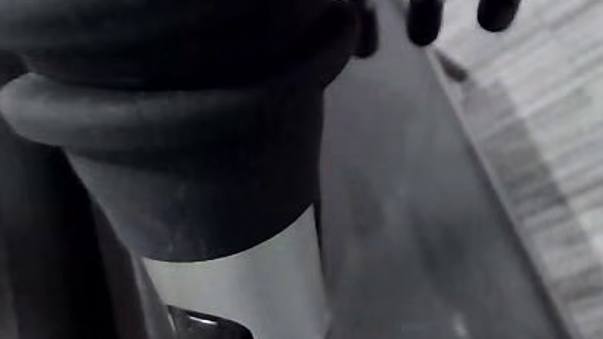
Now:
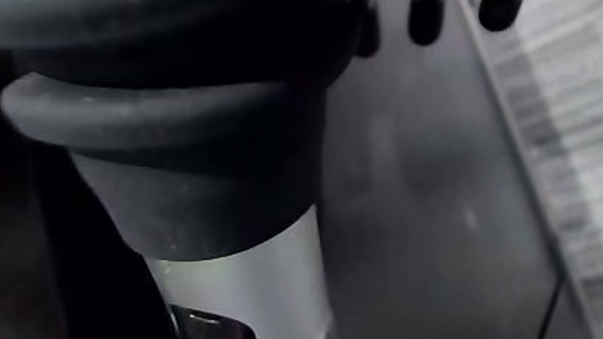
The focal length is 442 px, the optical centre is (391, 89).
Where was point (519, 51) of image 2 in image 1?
[514, 118]
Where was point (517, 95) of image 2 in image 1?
[519, 161]
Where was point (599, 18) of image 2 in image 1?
[588, 82]
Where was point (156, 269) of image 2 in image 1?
on the gripper
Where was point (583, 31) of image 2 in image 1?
[575, 95]
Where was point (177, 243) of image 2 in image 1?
on the gripper
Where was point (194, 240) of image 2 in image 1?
on the gripper
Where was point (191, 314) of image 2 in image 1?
on the gripper
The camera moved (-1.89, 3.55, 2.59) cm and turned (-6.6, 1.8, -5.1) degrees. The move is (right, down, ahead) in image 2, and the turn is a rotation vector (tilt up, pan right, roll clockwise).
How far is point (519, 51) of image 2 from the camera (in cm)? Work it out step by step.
Same point in image 1: (514, 118)
Lens distortion: small
Corrected for the turn = (514, 118) rotated by (6.6, -1.8, 5.1) degrees = (498, 77)
Disparity in y = 77 - 51 = 26 px
Pixels from centre = 77 - 89 = -12 px
Depth = (focal length · move down - pixels from centre · move ahead) / disparity = (442 · 3.55 - (-12) · 2.59) / 26 = (1569.1 - (-31.08)) / 26 = 1600.18 / 26 = 61.5 cm
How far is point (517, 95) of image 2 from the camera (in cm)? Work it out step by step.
Same point in image 1: (519, 161)
Lens distortion: small
Corrected for the turn = (519, 161) rotated by (6.6, -1.8, 5.1) degrees = (498, 119)
Disparity in y = 119 - 95 = 24 px
Pixels from centre = 119 - 89 = 30 px
Depth = (focal length · move down - pixels from centre · move ahead) / disparity = (442 · 3.55 - 30 · 2.59) / 24 = (1569.1 - 77.7) / 24 = 1491.4 / 24 = 62.1 cm
